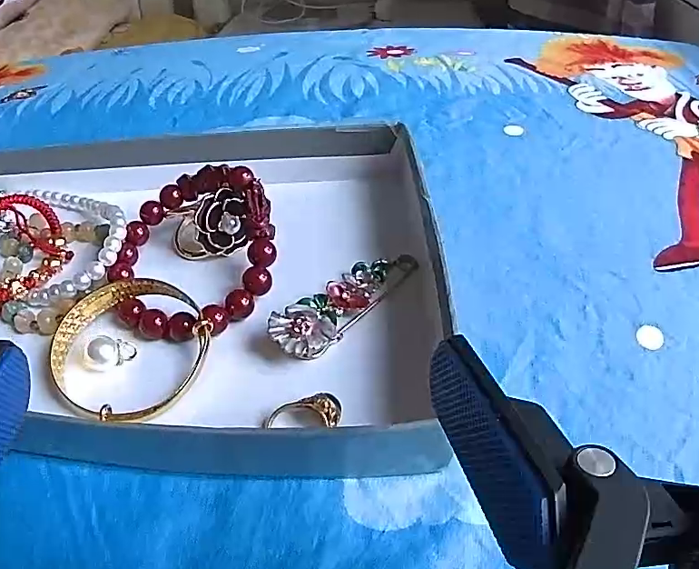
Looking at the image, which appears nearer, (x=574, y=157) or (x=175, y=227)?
(x=175, y=227)

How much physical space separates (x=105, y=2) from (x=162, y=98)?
2.824 feet

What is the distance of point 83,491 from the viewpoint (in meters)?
0.159

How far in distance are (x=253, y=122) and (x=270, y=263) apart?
16.0 centimetres

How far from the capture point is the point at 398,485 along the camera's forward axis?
166mm

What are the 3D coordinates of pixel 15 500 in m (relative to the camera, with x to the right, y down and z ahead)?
(-0.105, 0.077, 0.153)

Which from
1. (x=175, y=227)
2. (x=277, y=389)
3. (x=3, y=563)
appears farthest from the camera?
(x=175, y=227)

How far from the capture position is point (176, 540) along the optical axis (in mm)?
150

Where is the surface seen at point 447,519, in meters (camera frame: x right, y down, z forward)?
(0.032, 0.070, 0.157)

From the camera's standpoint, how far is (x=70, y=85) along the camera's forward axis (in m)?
0.420

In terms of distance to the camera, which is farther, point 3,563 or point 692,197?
point 692,197

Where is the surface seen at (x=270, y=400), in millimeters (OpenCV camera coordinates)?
(-26, 40, 188)

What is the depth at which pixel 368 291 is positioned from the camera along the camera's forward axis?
21.7 centimetres

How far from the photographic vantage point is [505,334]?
21.0 cm

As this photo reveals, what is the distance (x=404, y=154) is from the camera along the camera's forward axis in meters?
0.262

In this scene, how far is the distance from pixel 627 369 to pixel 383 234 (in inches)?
4.81

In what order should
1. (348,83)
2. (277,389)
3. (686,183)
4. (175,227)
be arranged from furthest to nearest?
(348,83) → (686,183) → (175,227) → (277,389)

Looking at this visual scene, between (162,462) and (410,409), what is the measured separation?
81mm

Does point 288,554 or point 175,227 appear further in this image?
point 175,227

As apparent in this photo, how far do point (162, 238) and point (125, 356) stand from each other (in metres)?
0.073

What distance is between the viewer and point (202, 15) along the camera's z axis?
1078 mm

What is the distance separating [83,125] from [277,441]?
1.022 feet

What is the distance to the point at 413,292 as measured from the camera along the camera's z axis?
0.732 feet
